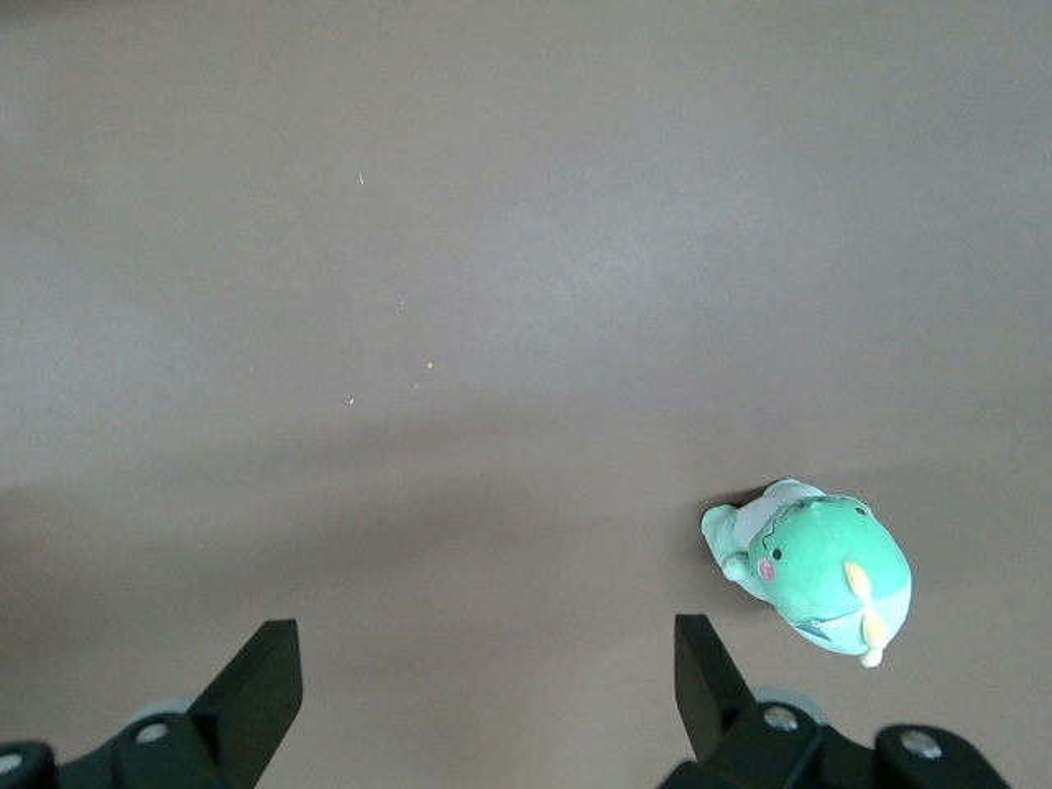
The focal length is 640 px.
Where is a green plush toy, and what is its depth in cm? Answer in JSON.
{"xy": [814, 567], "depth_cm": 43.2}
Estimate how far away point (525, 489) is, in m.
0.60
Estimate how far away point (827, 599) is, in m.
0.43
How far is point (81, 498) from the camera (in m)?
0.60
